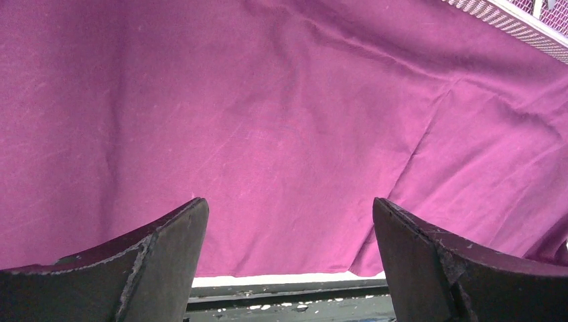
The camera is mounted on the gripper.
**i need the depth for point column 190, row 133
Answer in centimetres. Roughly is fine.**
24

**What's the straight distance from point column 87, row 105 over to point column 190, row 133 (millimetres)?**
73

